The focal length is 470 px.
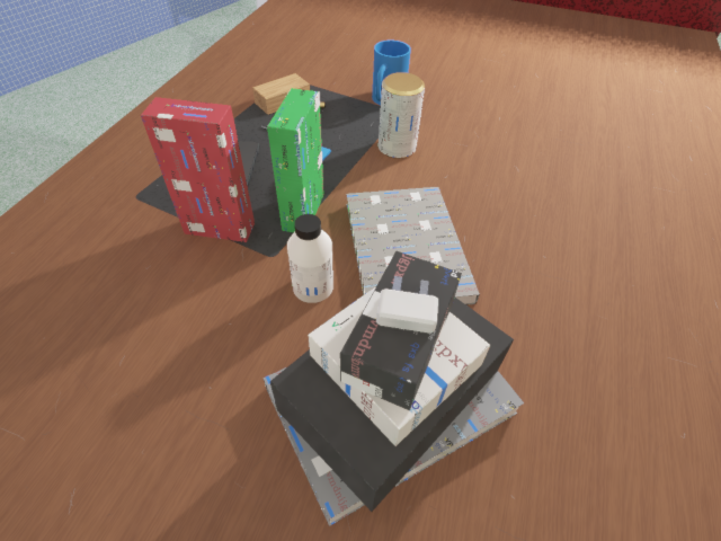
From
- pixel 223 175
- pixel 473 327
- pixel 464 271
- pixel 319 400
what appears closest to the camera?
pixel 319 400

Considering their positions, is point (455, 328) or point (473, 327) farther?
point (473, 327)

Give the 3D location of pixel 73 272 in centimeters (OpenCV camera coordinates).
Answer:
(-38.0, 0.2, 62.3)

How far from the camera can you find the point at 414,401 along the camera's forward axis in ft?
1.244

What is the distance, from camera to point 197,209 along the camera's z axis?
0.628 meters

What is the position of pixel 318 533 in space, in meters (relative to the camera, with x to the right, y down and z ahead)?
(-0.039, 0.243, 0.433)

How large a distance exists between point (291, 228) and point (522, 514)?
1.470ft

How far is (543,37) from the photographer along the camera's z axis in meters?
1.115

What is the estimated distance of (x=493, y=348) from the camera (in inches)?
17.97

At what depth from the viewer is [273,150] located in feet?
1.882

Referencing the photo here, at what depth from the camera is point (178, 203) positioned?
625mm

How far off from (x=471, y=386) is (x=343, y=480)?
0.148 m

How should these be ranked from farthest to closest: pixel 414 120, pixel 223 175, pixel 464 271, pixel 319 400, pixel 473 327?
1. pixel 414 120
2. pixel 464 271
3. pixel 223 175
4. pixel 473 327
5. pixel 319 400

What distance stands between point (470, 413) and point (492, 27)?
3.323 ft

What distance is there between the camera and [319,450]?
17.18 inches

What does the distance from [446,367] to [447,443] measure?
0.109 metres

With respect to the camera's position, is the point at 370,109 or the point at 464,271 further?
the point at 370,109

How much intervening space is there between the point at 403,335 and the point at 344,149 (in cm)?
52.1

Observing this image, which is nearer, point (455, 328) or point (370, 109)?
point (455, 328)

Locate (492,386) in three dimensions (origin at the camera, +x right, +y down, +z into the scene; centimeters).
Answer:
(14.2, 12.4, 50.4)

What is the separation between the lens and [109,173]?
2.477ft

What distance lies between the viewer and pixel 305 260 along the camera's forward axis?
53.9 centimetres

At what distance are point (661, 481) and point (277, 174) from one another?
0.544 meters
